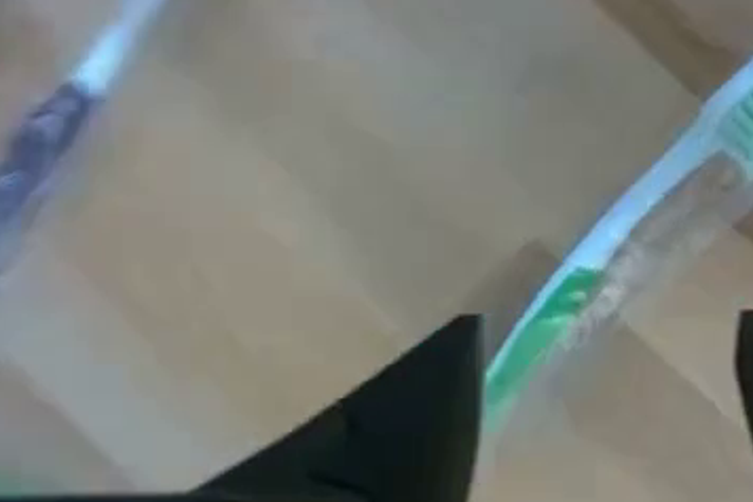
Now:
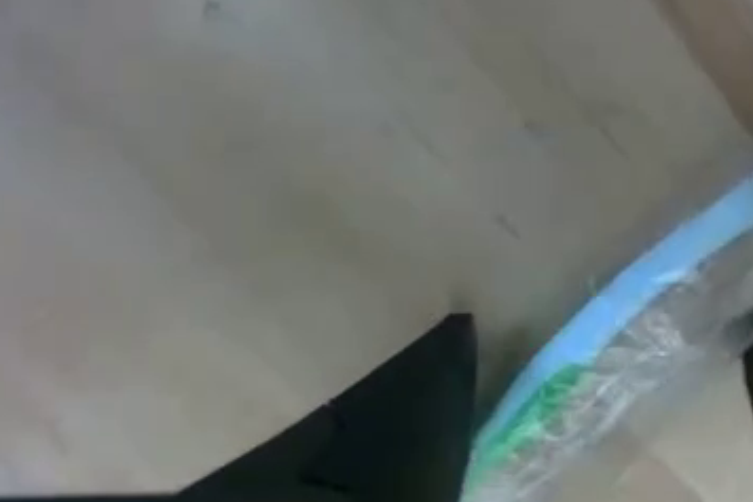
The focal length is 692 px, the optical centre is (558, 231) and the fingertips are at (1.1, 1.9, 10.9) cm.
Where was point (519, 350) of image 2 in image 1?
[538, 268]
